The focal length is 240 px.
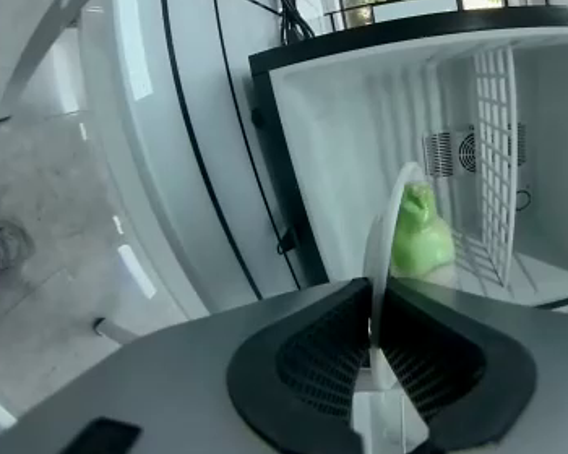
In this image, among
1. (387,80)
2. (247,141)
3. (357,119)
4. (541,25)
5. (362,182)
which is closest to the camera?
(541,25)

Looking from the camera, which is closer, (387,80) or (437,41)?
(437,41)

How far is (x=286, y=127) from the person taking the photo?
0.828 ft

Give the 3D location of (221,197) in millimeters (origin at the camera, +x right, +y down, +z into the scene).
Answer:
(-63, -29, 258)

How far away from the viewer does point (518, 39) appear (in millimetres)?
117

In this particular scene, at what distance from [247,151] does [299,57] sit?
0.123m

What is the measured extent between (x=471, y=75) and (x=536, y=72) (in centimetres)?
12.3

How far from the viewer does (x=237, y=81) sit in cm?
26.2

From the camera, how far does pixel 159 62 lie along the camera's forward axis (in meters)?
0.181

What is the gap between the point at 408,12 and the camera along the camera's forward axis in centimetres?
155.9

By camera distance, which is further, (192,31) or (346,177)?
(346,177)

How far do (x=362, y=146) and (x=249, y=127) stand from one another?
237mm

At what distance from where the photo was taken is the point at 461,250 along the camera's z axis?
0.395 m

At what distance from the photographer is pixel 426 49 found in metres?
0.169

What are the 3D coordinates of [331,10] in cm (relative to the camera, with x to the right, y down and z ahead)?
(37.9, -245.0, 210.4)

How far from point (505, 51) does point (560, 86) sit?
6.73 inches

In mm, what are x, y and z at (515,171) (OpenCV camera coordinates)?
(266, -52, 200)

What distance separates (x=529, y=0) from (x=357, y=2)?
7.019 ft

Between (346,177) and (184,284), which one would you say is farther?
(346,177)

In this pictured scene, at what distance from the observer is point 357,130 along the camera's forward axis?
412mm

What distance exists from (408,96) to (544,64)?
0.245 meters

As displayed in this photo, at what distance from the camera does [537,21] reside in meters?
0.088

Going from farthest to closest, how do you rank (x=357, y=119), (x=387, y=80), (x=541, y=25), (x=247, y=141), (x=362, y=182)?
1. (x=362, y=182)
2. (x=357, y=119)
3. (x=387, y=80)
4. (x=247, y=141)
5. (x=541, y=25)
